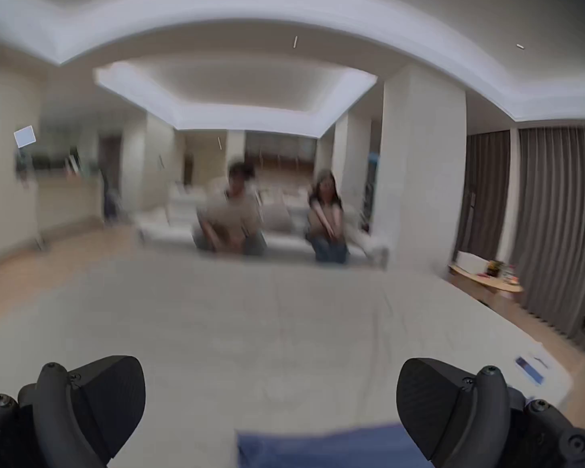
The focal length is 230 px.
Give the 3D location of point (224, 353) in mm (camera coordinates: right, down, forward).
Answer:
(-167, 301, 501)

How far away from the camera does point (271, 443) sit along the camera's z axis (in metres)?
0.278

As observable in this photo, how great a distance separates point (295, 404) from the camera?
0.376 metres

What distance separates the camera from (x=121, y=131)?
3855mm

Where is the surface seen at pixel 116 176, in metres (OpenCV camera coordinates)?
(-4.282, -1.517, 4.397)

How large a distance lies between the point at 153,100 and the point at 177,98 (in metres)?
0.539

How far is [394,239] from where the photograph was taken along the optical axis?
6.880 feet

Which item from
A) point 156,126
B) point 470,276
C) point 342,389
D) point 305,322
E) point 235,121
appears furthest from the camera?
point 235,121

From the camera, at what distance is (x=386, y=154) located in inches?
90.62

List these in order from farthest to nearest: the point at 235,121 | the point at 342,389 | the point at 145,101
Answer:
the point at 235,121
the point at 145,101
the point at 342,389

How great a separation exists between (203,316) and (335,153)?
430.9 cm

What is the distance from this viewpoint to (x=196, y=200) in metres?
2.598

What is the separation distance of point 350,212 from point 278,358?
2442 millimetres

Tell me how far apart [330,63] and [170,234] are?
2.600 meters

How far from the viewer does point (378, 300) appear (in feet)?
3.016

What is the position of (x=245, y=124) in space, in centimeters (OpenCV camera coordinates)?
(-110.1, -272.9, 517.2)

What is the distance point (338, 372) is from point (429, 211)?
2.088 meters

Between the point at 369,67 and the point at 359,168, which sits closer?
the point at 369,67

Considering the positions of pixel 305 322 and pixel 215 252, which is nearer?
pixel 305 322

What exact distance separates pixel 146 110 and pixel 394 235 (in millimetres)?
4910

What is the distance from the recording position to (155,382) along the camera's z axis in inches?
14.05

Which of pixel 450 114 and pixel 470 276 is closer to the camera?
pixel 470 276

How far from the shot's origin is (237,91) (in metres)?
3.582
